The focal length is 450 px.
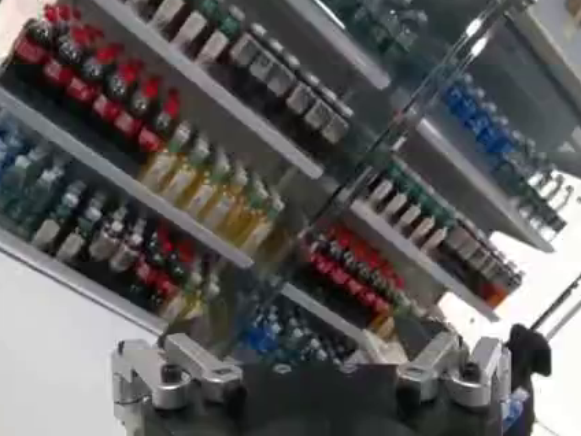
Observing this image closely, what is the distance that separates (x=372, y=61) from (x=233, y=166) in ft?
1.769

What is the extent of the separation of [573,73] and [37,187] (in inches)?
64.76

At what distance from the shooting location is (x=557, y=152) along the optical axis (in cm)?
181.5

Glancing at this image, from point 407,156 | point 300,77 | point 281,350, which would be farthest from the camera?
point 407,156

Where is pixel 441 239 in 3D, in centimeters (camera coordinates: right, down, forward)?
(54.7, 7.6, 165.0)

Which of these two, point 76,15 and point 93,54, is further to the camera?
point 76,15

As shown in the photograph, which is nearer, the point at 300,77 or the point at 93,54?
the point at 93,54

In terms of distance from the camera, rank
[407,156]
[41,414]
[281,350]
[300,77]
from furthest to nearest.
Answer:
[407,156], [281,350], [300,77], [41,414]

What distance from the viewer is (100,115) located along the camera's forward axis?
3.951 ft

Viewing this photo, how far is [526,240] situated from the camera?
189.3 cm

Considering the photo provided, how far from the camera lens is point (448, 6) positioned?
139.6 cm

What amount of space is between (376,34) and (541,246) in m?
1.086

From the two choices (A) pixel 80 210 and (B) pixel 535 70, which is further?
(B) pixel 535 70

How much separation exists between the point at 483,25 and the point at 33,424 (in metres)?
1.345

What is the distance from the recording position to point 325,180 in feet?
4.604

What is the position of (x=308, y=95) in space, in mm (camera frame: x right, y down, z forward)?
(55, -373, 1371)

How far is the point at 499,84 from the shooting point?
1676mm

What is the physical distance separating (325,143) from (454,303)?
1118 millimetres

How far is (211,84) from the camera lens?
124.4 centimetres

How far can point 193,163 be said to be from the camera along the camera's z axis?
132.5cm

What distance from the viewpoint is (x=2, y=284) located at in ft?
1.586

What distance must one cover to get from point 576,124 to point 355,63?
91.8cm

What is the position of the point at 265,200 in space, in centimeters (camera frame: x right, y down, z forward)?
(-8.1, -5.4, 142.1)
